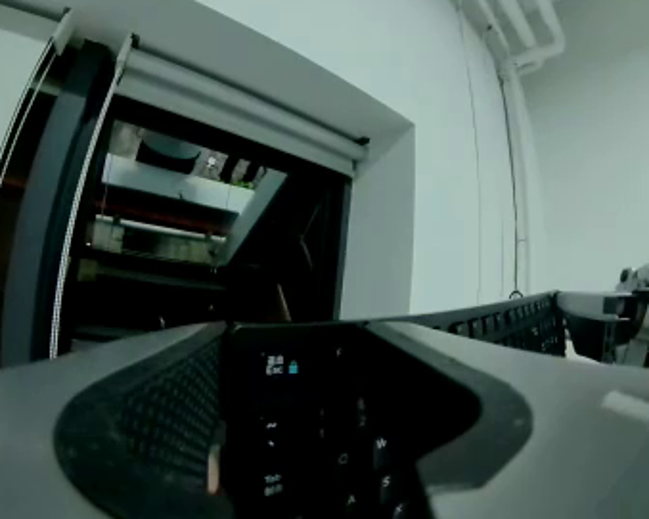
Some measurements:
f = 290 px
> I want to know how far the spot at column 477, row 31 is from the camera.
Approximately 1321 millimeters
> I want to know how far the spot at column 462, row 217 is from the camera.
Approximately 943 millimeters
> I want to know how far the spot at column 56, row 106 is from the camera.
Approximately 380 millimeters
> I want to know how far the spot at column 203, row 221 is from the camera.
Approximately 1674 millimeters
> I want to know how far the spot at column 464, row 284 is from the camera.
Approximately 948 millimeters
